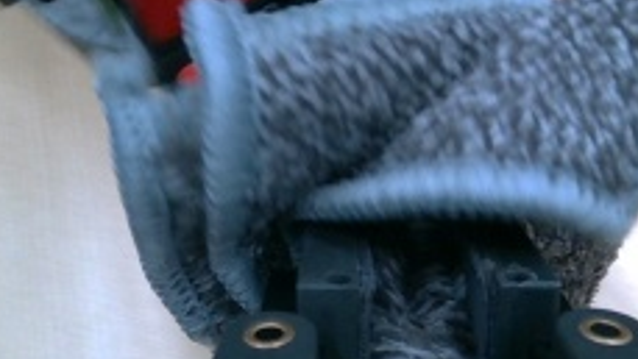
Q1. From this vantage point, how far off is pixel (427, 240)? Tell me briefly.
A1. Close to 9.1 centimeters.

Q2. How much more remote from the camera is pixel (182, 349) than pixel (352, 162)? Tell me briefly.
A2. Just about 7.2 centimeters.

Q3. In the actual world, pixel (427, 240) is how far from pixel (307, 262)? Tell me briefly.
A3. Around 2.1 centimeters.

